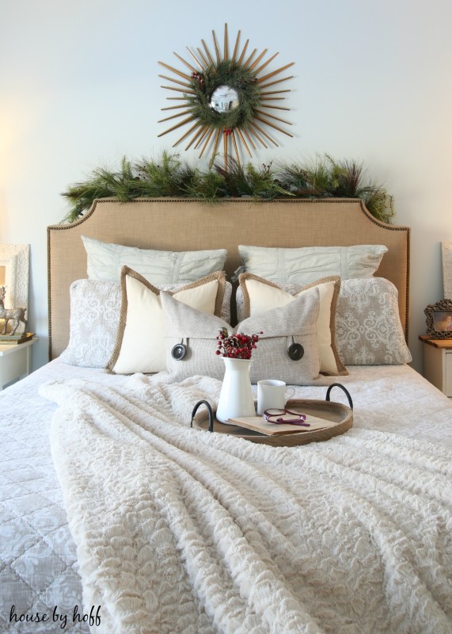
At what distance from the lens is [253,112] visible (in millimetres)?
3051

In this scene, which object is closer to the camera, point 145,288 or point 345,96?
point 145,288

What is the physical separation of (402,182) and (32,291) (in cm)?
210

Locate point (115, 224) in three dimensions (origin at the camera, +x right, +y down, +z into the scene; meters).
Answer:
(-0.57, -0.47, 2.96)

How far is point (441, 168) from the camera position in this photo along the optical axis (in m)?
3.06

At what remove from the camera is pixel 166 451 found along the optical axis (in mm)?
1178

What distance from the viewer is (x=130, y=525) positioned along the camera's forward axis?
2.93ft

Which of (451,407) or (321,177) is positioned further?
(321,177)

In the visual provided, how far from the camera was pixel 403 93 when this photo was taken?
3047mm

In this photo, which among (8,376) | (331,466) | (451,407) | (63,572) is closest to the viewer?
(63,572)

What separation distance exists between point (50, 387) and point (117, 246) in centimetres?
123

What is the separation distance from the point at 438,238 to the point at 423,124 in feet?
1.99

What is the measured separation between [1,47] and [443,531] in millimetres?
3224

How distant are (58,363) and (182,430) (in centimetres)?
136

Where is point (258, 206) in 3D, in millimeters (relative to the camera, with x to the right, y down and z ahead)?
(166, -564, 2939)

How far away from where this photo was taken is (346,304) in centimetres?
248

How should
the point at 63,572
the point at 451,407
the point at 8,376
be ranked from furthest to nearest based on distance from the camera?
the point at 8,376 → the point at 451,407 → the point at 63,572

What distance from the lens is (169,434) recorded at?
1.33 meters

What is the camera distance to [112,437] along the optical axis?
4.14ft

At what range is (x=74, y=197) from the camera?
3.08m

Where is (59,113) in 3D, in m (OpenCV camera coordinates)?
(-0.90, -1.10, 3.12)

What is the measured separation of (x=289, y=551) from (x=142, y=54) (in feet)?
9.43

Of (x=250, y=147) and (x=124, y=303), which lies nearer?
(x=124, y=303)
